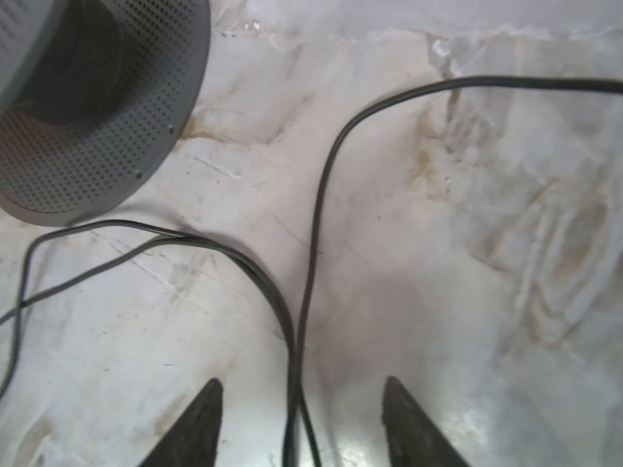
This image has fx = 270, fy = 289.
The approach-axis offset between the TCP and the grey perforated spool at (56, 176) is 10.7 centimetres.
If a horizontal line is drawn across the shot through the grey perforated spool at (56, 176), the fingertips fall below it.
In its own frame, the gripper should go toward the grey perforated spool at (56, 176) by 15.1 centimetres left and 4.4 centimetres up.
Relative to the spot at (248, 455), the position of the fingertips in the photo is higher.
